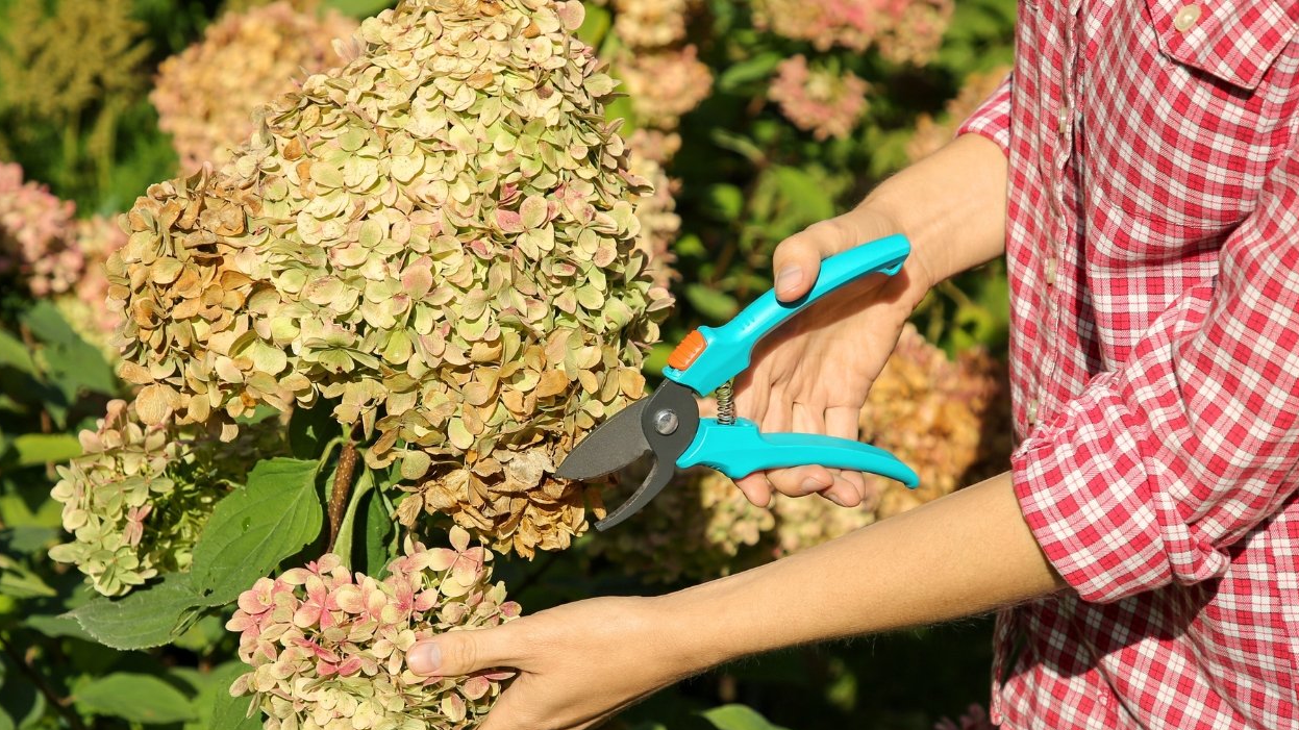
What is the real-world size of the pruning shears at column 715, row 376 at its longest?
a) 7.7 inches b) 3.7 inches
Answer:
a) 7.7 inches
